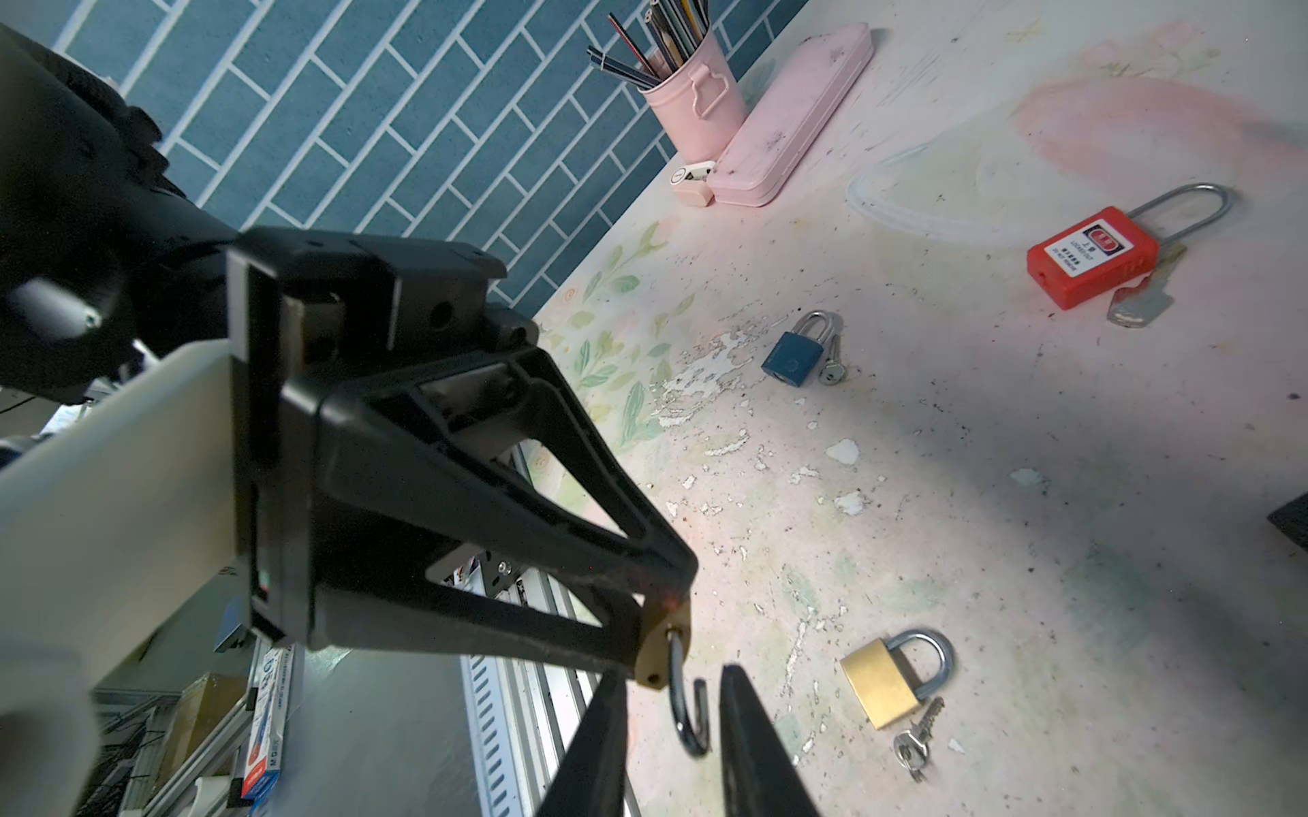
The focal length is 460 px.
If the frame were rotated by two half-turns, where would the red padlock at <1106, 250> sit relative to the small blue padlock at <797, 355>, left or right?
Right.
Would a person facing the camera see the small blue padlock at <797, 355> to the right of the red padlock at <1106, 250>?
Yes.
